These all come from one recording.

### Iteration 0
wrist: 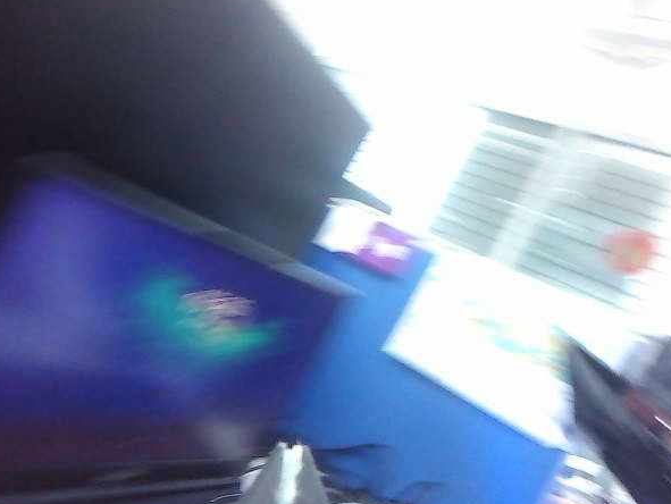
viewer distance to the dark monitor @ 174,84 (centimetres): 48.6

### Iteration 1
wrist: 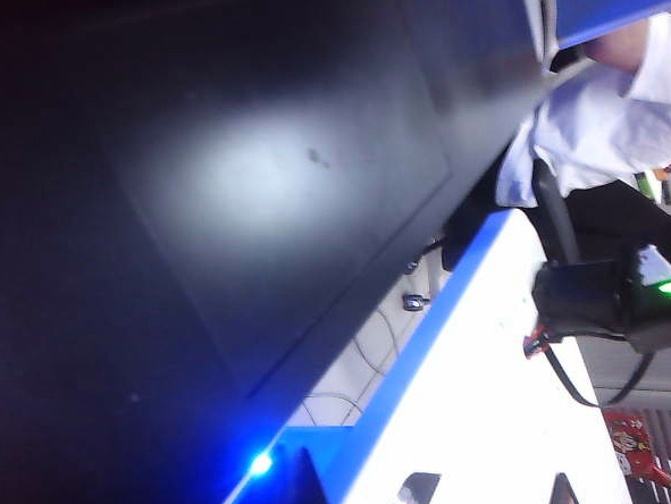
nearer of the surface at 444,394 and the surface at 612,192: surface at 444,394
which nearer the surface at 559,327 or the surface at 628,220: surface at 559,327
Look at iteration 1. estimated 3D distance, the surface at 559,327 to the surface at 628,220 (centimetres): 75.4
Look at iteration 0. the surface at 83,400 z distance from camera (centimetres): 40.1
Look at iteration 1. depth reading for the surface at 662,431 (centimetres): 220.8
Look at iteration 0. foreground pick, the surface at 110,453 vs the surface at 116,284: surface at 116,284
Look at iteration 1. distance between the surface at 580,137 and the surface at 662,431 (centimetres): 188.7
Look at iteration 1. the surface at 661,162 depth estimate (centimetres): 87.0
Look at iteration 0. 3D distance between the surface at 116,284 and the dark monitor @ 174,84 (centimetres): 20.9
